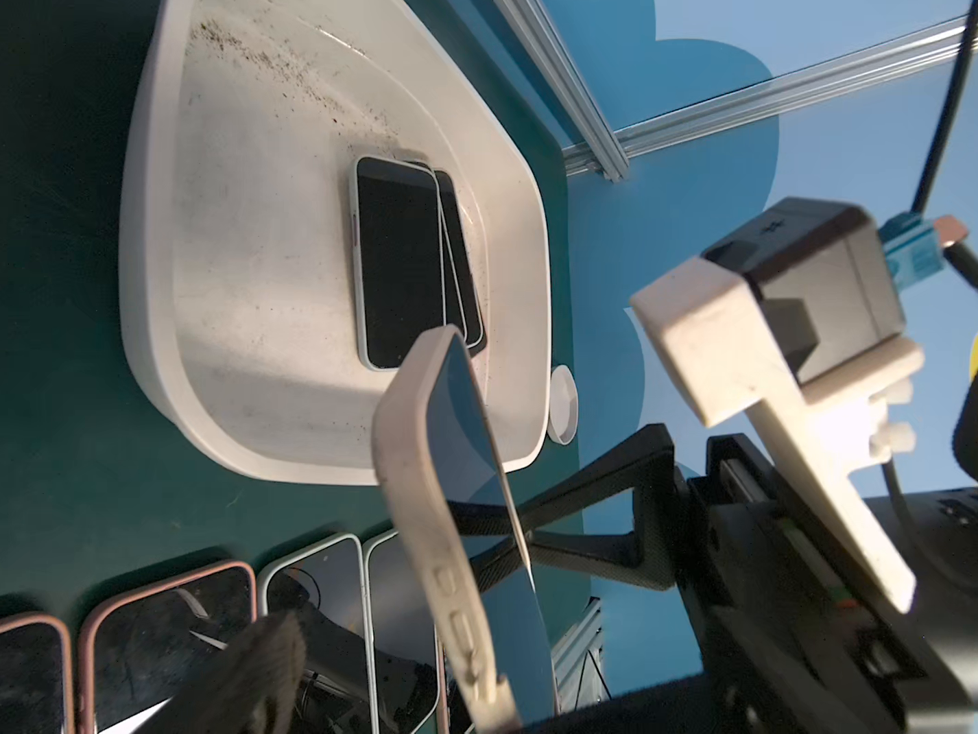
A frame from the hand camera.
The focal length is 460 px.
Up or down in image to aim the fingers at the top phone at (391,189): up
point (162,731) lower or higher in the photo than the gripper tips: lower
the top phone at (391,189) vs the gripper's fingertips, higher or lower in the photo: higher
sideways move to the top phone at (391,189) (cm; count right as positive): -8.7
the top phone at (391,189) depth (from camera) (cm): 35.9
